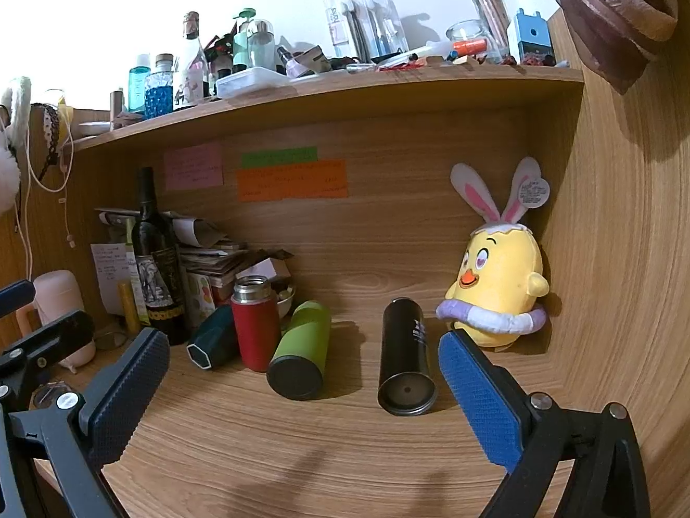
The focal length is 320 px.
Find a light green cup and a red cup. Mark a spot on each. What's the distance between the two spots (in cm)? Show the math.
Light green cup: pixel (299, 350), depth ≈ 36.1 cm
Red cup: pixel (255, 324), depth ≈ 40.6 cm
Offset in the image plane ≈ 6.2 cm
Depth offset = 40.6 - 36.1 = 4.5 cm
Distance = sqrt(offset in the image plane^2 + depth offset^2) = sqrt(6.2^2 + 4.5^2) = 7.7 cm
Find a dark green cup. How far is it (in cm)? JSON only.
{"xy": [214, 344], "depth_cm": 41.8}
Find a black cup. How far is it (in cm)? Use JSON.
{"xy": [404, 355], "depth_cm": 33.0}
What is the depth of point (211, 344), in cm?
41.7
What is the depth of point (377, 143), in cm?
51.3
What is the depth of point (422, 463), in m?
0.234
